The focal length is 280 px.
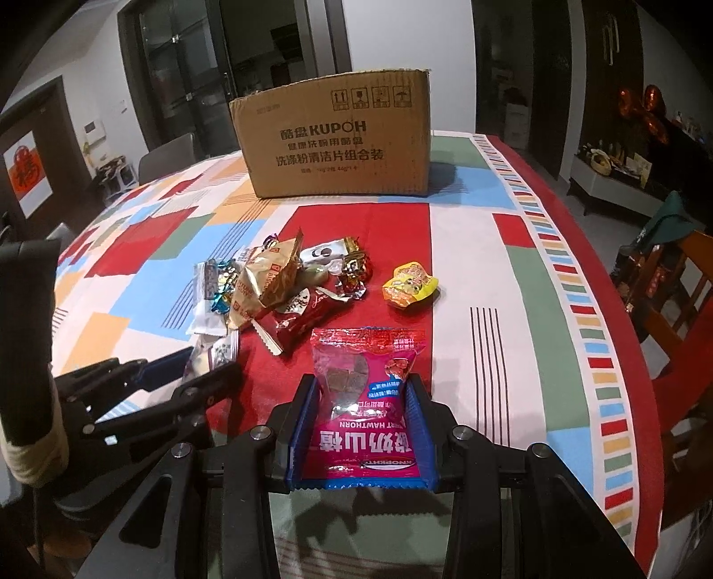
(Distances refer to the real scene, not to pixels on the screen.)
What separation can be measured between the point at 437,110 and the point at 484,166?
3.376 ft

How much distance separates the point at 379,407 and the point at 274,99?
1.043 feet

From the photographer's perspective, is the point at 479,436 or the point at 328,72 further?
the point at 328,72

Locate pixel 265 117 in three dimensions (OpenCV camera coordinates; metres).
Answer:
(-0.110, -0.221, 0.250)

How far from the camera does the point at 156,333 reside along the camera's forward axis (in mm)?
205

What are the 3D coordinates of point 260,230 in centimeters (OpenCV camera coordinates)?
(-11.5, -8.7, 29.3)

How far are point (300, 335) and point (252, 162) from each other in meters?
0.258

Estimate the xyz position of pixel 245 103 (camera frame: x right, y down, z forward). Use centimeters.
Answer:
(-13.5, -24.0, 23.7)

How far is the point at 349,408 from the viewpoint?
0.098 meters

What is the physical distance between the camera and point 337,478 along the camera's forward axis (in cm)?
7.6

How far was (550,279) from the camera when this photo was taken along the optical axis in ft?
0.635

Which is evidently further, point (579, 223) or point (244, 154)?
point (579, 223)

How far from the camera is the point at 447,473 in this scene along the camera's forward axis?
6.1 cm

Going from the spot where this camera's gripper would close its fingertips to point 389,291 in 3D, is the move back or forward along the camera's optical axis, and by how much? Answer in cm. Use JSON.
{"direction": "forward", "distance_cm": 5.6}

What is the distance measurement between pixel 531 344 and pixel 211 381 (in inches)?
7.95

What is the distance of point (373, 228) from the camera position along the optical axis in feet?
0.872

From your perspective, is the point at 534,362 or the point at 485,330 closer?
the point at 534,362

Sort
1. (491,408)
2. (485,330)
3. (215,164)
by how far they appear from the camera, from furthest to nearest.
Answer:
(215,164) → (485,330) → (491,408)

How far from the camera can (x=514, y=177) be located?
33.3cm

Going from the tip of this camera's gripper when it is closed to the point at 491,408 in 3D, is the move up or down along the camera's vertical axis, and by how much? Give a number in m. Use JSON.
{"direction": "down", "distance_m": 0.021}

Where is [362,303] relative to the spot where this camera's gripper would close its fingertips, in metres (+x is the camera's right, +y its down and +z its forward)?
(0.001, -0.039, 0.071)

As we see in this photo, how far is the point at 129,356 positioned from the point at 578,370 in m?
0.369

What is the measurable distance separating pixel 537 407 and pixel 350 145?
0.296 meters

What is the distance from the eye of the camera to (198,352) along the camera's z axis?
0.171m

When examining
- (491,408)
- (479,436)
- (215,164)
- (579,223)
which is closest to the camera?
(479,436)

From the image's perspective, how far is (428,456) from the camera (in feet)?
0.226

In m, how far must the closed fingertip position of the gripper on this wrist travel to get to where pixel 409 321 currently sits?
0.070
